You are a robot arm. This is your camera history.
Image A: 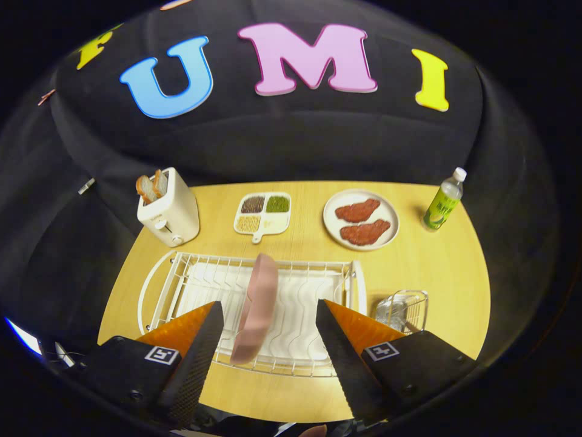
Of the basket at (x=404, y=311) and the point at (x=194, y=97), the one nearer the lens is the basket at (x=404, y=311).
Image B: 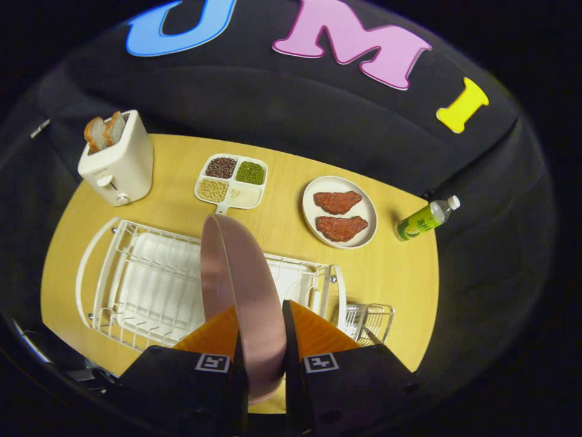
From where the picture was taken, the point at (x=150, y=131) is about 49 cm away.
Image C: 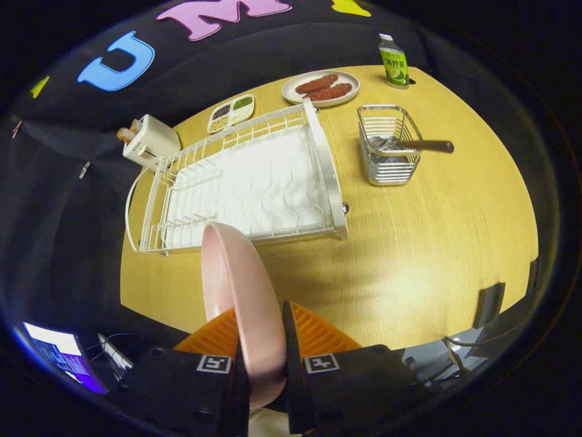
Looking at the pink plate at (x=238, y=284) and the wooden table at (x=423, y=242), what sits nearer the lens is the pink plate.
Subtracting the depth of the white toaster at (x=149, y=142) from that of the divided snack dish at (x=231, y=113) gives 8 cm.
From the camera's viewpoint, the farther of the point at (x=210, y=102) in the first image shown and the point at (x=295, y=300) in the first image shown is the point at (x=210, y=102) in the first image shown.
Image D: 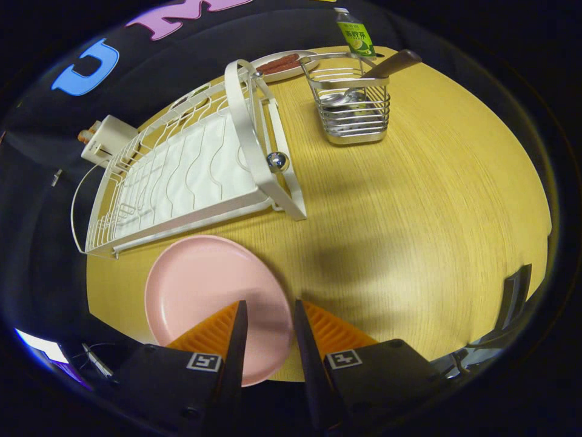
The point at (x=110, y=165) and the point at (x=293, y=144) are 42 cm apart.
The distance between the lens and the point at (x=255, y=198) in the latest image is 14 cm.
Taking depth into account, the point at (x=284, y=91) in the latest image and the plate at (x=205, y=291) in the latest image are 37 cm apart.
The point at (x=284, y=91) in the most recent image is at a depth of 28 cm.
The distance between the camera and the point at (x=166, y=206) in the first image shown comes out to 41 cm.
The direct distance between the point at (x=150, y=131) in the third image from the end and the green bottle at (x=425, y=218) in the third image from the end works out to 87 cm.
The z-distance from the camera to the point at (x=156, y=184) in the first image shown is 43 cm.
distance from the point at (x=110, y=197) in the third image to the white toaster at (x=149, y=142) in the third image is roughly 65 cm
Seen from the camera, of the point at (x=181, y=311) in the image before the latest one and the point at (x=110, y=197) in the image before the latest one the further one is the point at (x=110, y=197) in the image before the latest one.
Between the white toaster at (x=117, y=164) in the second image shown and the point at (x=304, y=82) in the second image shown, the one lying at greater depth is the point at (x=304, y=82) in the second image shown.
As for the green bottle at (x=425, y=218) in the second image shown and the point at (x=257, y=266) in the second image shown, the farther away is the green bottle at (x=425, y=218) in the second image shown.
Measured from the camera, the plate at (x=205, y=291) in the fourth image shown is 19 cm away.
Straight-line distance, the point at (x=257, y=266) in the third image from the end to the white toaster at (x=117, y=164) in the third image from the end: 33 cm.
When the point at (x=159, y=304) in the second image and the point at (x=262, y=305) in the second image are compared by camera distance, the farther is the point at (x=159, y=304) in the second image.
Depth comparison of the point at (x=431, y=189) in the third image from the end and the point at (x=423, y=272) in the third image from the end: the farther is the point at (x=431, y=189) in the third image from the end.
